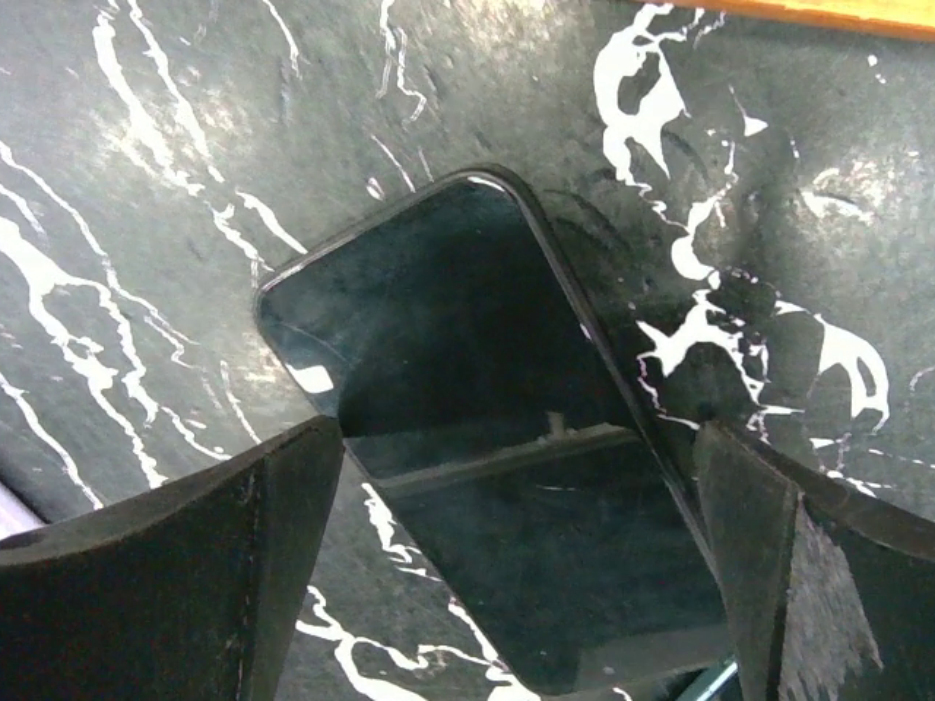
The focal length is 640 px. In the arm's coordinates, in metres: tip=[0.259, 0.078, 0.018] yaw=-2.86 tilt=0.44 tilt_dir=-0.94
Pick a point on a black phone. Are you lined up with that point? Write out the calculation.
Black phone: pixel (484, 424)
Going straight down, the gripper lands at: (517, 426)
Offset right in the image ≈ -0.009 m
Offset up in the image ≈ -0.001 m
Image right, in the arm's axes = (cos(yaw), sin(yaw)) = (cos(-2.86), sin(-2.86)) = (-0.961, -0.278)
Image up, in the arm's axes = (-sin(yaw), cos(yaw)) = (0.278, -0.961)
Move = offset right × image right + offset up × image up = -0.009 × (-0.961, -0.278) + (-0.001) × (0.278, -0.961) = (0.008, 0.003) m
Target = tip + move = (0.259, 0.078) + (0.008, 0.003) = (0.267, 0.081) m
Distance to move = √(0.008² + 0.003²) = 0.009 m
Lined up (within 0.02 m)? 0.009 < 0.02, so yes
